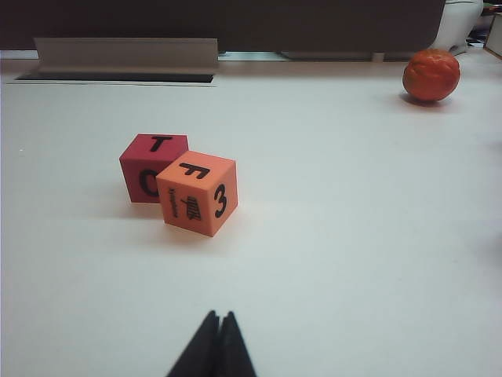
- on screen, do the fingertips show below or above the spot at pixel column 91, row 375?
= above
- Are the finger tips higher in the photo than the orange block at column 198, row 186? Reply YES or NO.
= NO
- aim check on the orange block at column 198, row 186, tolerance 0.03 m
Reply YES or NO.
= NO
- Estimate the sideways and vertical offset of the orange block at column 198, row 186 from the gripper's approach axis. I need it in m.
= 0.041 to the left; 0.068 down
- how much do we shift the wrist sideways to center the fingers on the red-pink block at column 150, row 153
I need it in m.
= 0.093 to the left
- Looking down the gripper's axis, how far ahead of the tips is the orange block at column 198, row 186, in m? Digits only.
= 0.182
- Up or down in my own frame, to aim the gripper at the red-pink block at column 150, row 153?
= down
